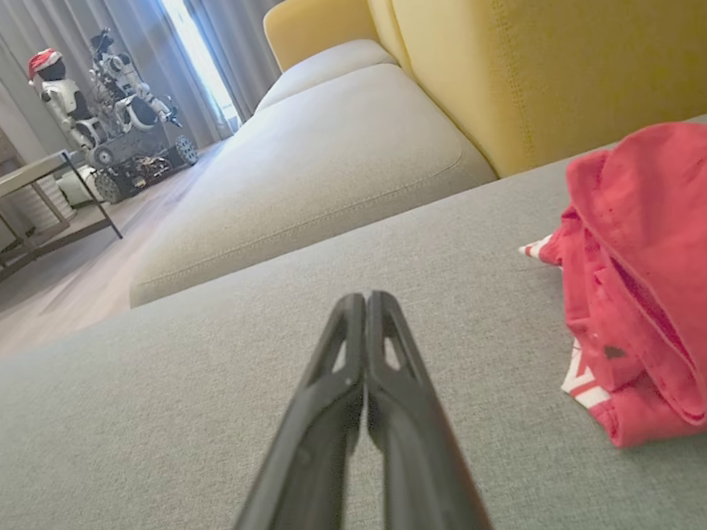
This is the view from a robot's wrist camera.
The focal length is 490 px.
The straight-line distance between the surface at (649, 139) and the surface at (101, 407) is 37.3 cm.
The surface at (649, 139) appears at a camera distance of 22.3 cm.
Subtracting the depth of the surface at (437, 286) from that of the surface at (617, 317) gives -11.8 cm.
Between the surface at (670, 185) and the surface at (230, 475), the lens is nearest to the surface at (670, 185).
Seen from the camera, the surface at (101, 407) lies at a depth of 34.6 cm.
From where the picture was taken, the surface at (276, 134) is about 105.5 cm away.
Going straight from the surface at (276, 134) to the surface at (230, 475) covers 90.3 cm.
